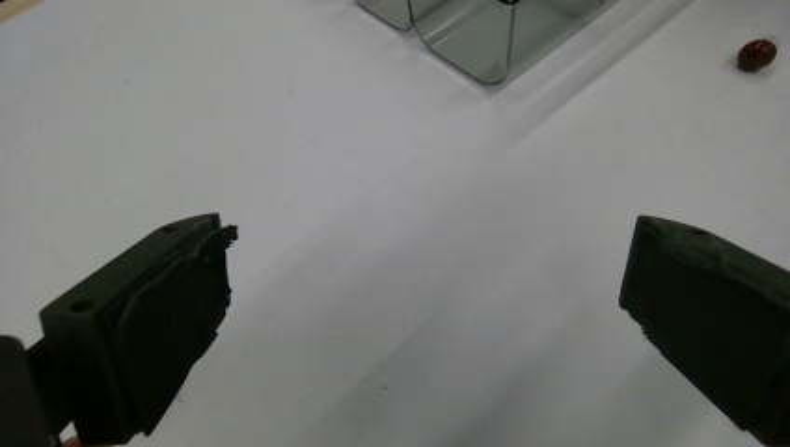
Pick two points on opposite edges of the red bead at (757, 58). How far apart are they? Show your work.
True size ≈ 1.2 cm
Edge pixels: (757, 40), (757, 71)
Apparent size = 71 - 40 = 31 px
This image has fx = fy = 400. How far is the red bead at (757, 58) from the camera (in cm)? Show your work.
Distance = focal length * true size / apparent size = 400 * 1.2 / 31 = 15.5 cm
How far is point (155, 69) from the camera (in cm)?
23.0
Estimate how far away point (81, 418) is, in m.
0.059
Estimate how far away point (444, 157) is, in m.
0.166
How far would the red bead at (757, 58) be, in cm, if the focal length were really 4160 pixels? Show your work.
Distance = focal length * true size / apparent size = 4160 * 1.2 / 31 = 161.0 cm
